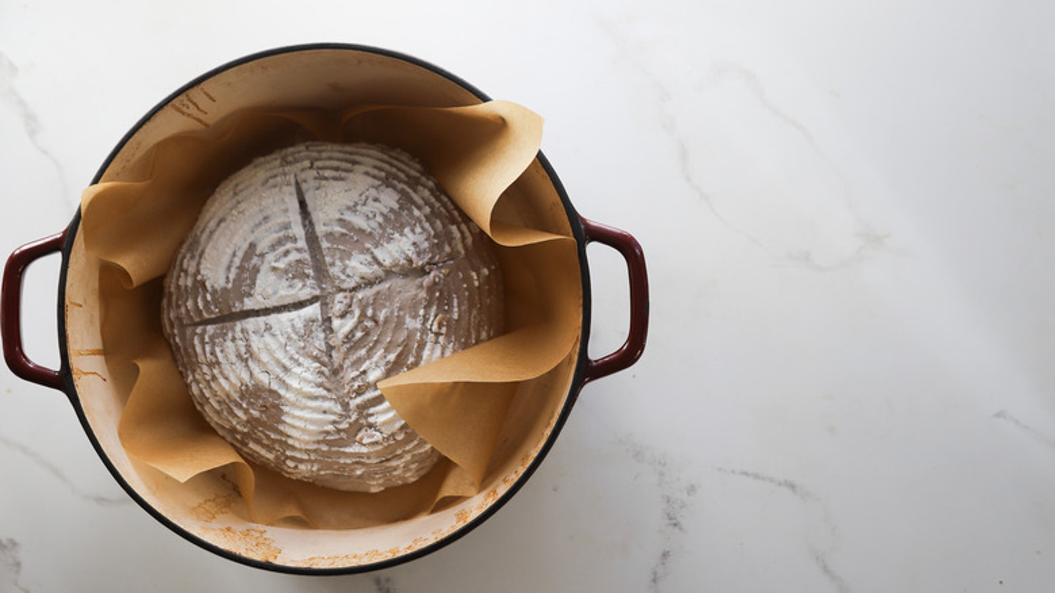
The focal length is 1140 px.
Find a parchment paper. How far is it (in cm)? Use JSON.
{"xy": [414, 394], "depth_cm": 58.4}
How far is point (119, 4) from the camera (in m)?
0.668
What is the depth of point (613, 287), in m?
0.672
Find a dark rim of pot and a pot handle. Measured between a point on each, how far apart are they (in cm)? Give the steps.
Dark rim of pot: pixel (379, 563), depth ≈ 55.8 cm
Pot handle: pixel (636, 299), depth ≈ 55.4 cm
Gap in the image plane ≈ 18.0 cm
Depth gap = 55.8 - 55.4 = 0.4 cm
Straight-line distance = √(gap in the image plane² + depth gap²) = √(18.0² + 0.4²) = 18.0 cm
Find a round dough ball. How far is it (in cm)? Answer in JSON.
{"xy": [325, 308], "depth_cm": 61.5}
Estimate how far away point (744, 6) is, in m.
0.678
